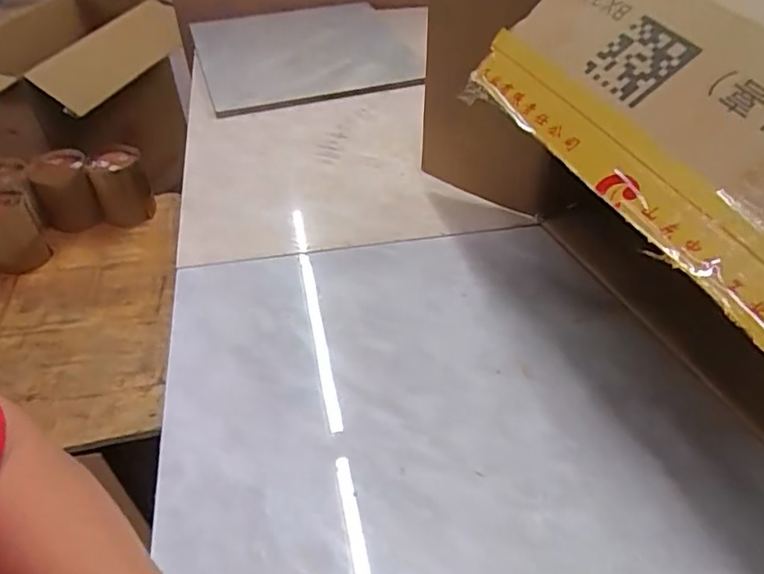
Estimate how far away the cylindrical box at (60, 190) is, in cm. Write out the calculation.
Edge pixels: (52, 151), (76, 232)
True span ≈ 14.2 cm
Apparent span = sqrt((76 - 52)^2 + (232 - 151)^2) = 84 px
Focal length ≈ 590 px
Distance = focal length * true span / apparent span = 590 * 14.2 / 84 = 99.7 cm
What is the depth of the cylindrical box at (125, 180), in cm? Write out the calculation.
Edge pixels: (108, 147), (134, 226)
True span ≈ 14.0 cm
Apparent span = sqrt((134 - 108)^2 + (226 - 147)^2) = 83 px
Distance = focal length * true span / apparent span = 590 * 14.0 / 83 = 99.5 cm
